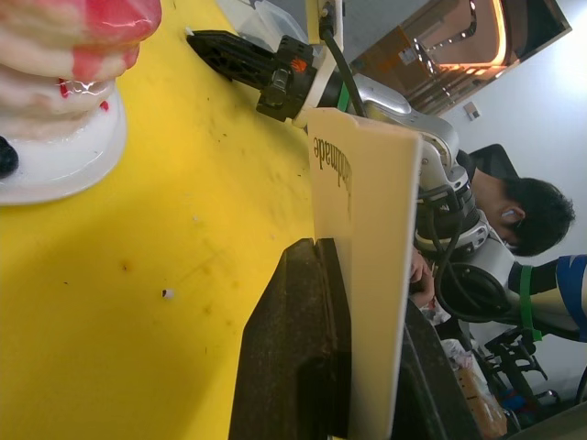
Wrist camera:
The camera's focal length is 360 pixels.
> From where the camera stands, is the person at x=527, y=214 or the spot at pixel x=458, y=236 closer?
the spot at pixel x=458, y=236
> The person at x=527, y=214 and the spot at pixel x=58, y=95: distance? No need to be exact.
101 cm
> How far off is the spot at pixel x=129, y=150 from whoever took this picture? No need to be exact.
18 cm
